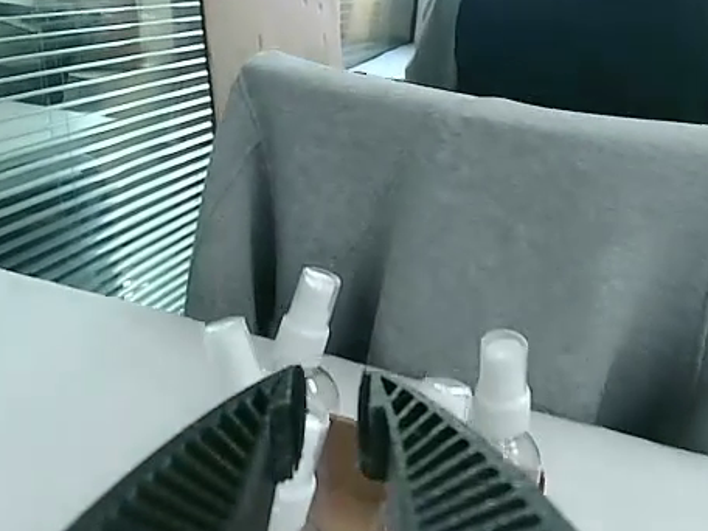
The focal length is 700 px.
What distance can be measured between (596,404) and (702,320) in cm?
8.7

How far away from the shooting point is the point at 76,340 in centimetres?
51.3

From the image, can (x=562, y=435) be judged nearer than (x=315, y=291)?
No

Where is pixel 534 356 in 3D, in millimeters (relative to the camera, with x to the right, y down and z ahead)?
(119, 60, 459)

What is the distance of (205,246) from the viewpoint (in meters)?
0.594

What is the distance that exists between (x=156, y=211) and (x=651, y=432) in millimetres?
941

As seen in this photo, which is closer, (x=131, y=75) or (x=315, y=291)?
(x=315, y=291)

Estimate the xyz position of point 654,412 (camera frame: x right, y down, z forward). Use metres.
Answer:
(0.199, 0.097, 0.461)

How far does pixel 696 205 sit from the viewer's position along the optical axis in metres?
0.403

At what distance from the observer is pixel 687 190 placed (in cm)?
39.9

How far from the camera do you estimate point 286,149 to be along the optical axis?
541 millimetres

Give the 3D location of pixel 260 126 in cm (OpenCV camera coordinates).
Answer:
(-7.3, -10.8, 54.8)

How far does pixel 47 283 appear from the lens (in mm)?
586

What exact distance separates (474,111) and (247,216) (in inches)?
8.66

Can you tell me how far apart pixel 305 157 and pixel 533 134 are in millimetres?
182

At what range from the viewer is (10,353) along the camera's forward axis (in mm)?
494

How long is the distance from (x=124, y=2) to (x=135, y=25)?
0.037 meters

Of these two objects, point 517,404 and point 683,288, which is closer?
point 517,404

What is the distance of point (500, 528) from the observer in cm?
8.8

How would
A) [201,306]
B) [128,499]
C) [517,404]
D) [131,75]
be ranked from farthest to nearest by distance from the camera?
[131,75] → [201,306] → [517,404] → [128,499]

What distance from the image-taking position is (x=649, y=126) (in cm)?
40.5

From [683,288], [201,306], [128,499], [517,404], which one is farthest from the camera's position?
[201,306]

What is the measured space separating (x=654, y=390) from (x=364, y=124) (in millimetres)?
264
